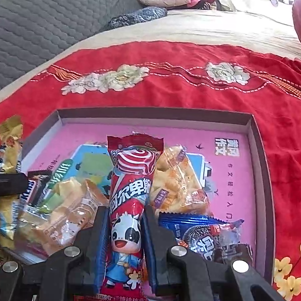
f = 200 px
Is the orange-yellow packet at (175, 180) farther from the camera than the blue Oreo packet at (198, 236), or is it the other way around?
The orange-yellow packet, by depth.
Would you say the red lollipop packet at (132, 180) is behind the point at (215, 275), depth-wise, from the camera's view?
yes
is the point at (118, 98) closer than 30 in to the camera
yes
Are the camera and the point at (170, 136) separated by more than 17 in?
no
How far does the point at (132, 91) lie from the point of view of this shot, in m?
About 0.361 m.
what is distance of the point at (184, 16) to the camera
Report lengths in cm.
Approximately 111.4 cm.
